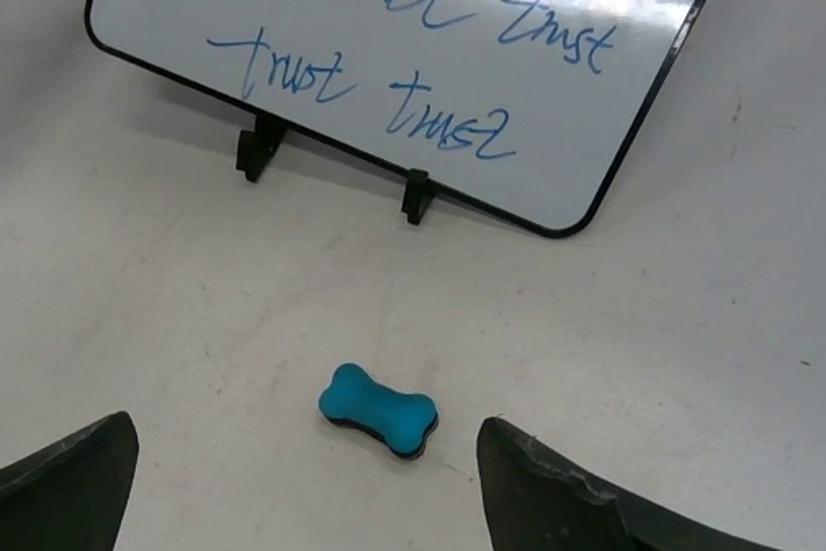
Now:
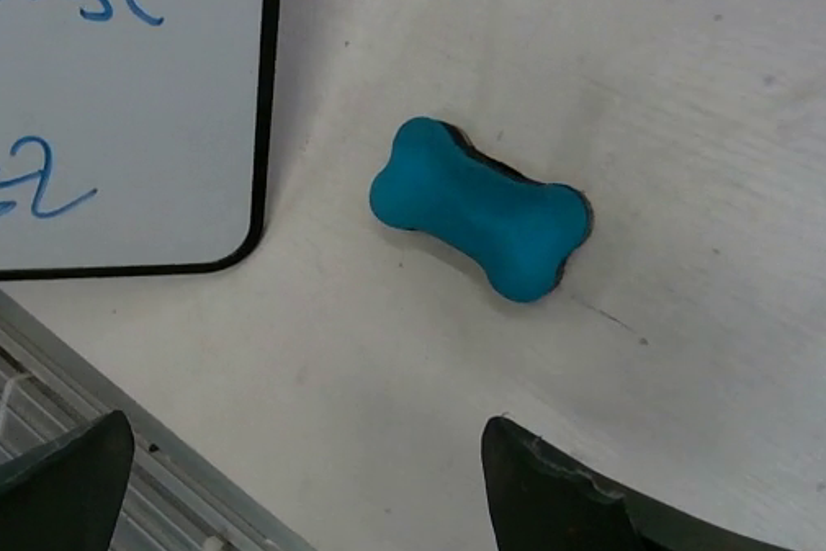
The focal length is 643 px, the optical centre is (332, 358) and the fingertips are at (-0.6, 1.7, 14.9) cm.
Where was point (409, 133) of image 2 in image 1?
[343, 370]
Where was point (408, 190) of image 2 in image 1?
[342, 398]
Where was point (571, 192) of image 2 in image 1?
[426, 398]
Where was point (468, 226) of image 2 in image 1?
[375, 414]
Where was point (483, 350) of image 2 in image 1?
[382, 495]
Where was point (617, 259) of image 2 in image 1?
[452, 437]
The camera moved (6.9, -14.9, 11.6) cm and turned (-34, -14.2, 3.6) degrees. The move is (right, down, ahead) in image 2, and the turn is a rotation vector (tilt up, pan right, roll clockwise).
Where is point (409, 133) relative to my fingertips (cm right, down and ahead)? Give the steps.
Match in image 1: (343, 370)
Lens distortion: small
With the camera's turn undone = (343, 370) rotated by (34, 14.2, -3.6) degrees = (517, -77)
Shift in y = -77 - 133 = -210 px
Pixels from centre = -77 - 358 = -435 px
Depth = (focal length × move down - pixels from centre × move ahead) / shift = (643 × (-14.9) - (-435) × 11.6) / (-210) = (-9580.7 - (-5046)) / (-210) = -4534.7 / (-210) = 21.6 cm
Right of the camera = (x - centre x) × depth / focal length = (409 - 332) × 21.6 / 643 = 2.6 cm
Down from the camera = (y - centre y) × depth / focal length = (133 - 358) × 21.6 / 643 = -7.6 cm
Offset = (right, down, depth) - fingertips = (2.6, -7.6, 21.6) - (-0.6, 1.7, 14.9) = (3.2, -9.3, 6.7) cm
Would the fingertips close on that exact spot? no
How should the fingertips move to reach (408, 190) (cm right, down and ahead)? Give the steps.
Match in image 1: (342, 398)
Lens distortion: small
With the camera's turn undone = (342, 398) rotated by (34, 14.2, -3.6) degrees = (515, -36)
Shift in y = -36 - 190 = -226 px
Pixels from centre = -36 - 358 = -394 px
Depth = (focal length × move down - pixels from centre × move ahead) / shift = (643 × (-14.9) - (-394) × 11.6) / (-226) = (-9580.7 - (-4570.4)) / (-226) = -5010.3 / (-226) = 22.2 cm
Right of the camera = (x - centre x) × depth / focal length = (408 - 332) × 22.2 / 643 = 2.6 cm
Down from the camera = (y - centre y) × depth / focal length = (190 - 358) × 22.2 / 643 = -5.8 cm
Offset = (right, down, depth) - fingertips = (2.6, -5.8, 22.2) - (-0.6, 1.7, 14.9) = (3.2, -7.5, 7.3) cm
Would the fingertips close on that exact spot? no
